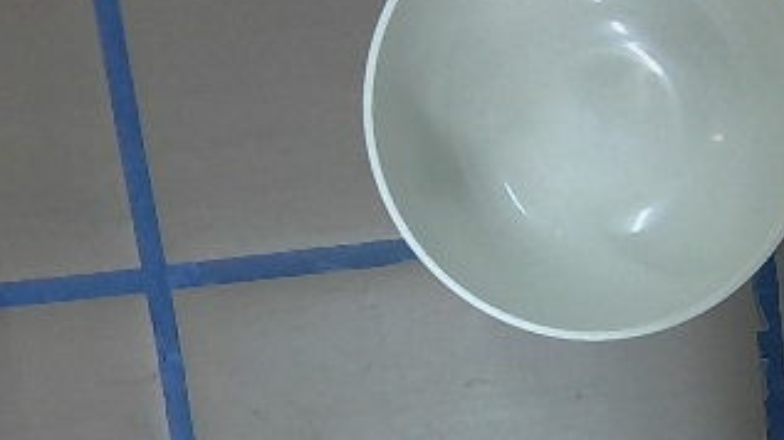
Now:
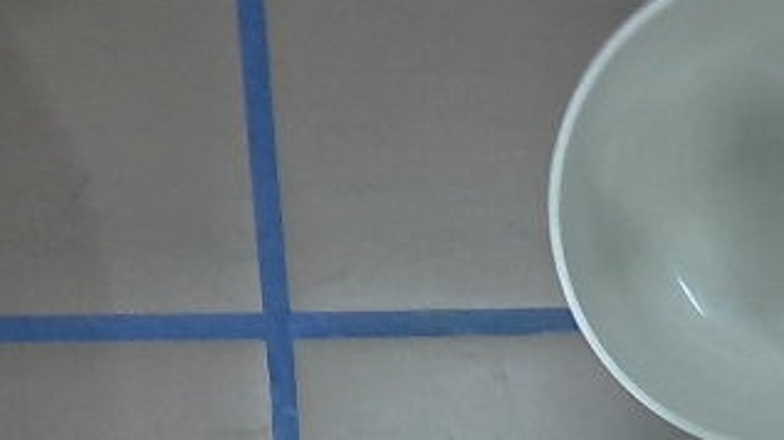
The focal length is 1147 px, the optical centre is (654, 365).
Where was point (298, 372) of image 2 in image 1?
[178, 320]
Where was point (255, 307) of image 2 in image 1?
[134, 264]
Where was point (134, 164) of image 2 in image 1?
[9, 140]
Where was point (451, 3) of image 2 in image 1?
out of view
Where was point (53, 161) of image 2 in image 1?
out of view
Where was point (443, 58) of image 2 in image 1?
[281, 14]
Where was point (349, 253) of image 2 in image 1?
[215, 204]
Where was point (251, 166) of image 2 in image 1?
[115, 132]
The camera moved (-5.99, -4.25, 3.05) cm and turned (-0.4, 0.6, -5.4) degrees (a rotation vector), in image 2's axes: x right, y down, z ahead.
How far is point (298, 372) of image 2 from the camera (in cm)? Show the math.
Match in image 1: (178, 320)
Lens distortion: small
Without the rotation = (178, 320) rotated by (0.4, -0.6, 5.4) degrees = (170, 266)
Shift in x = 170 - 298 = -128 px
Pixels from centre = 170 - 654 = -484 px
Depth = (focal length * move right - pixels from centre * move ahead) / shift = (1147 * (-5.99) - (-484) * 3.05) / (-128) = (-6870.53 - (-1476.2)) / (-128) = -5394.33 / (-128) = 42.1 cm
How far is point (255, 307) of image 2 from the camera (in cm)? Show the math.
Match in image 1: (134, 264)
Lens distortion: small
Without the rotation = (134, 264) rotated by (0.4, -0.6, 5.4) degrees = (131, 206)
Shift in x = 131 - 255 = -124 px
Pixels from centre = 131 - 654 = -523 px
Depth = (focal length * move right - pixels from centre * move ahead) / shift = (1147 * (-5.99) - (-523) * 3.05) / (-124) = (-6870.53 - (-1595.15)) / (-124) = -5275.38 / (-124) = 42.5 cm
